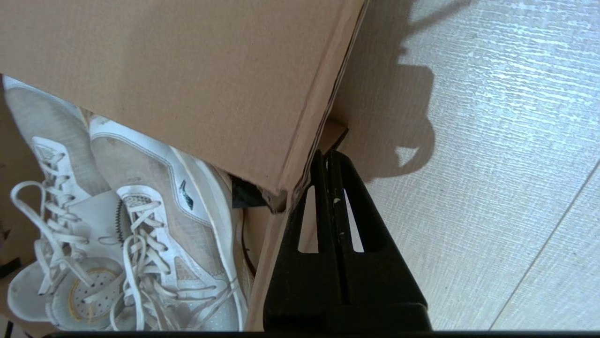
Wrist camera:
Give the depth of the point at column 97, row 272 relative to the camera. Maybe 0.242 metres.
How far into the scene is the point at column 367, row 141, counting from the camera? I'd say 0.240 metres.
Guess how far the point at column 102, row 188 is from the lens. The point at column 102, row 188 sits about 0.250 metres away.
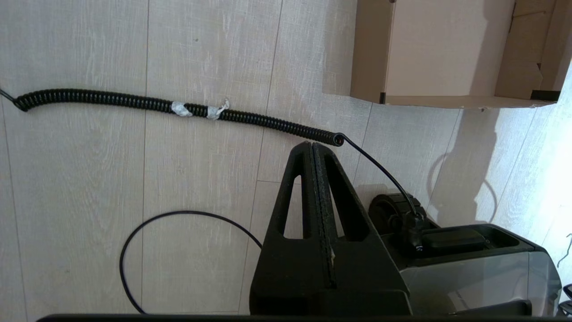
Give the depth of the point at column 69, row 204 relative to the camera. Maybe 0.512 metres.
How far into the scene is the shoebox located at column 429, row 49, counting from the camera? I'd say 0.546 metres.
Guess how far the point at column 32, row 112 is from the lens. The point at column 32, row 112 sits about 0.451 metres away.
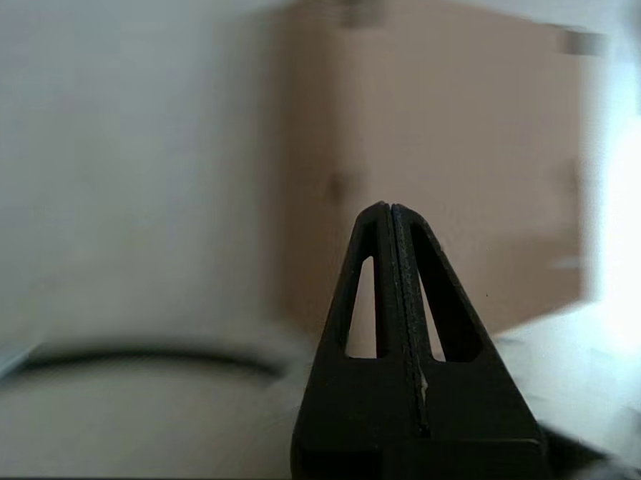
Give the depth of the point at column 31, row 407 relative to the camera. Maybe 0.398 metres.
How far into the scene is the point at column 89, row 283, counting from the camera? I'd say 0.403 metres.
Guess how far the point at column 259, row 111 is from the lens. The point at column 259, row 111 sits about 0.448 metres away.
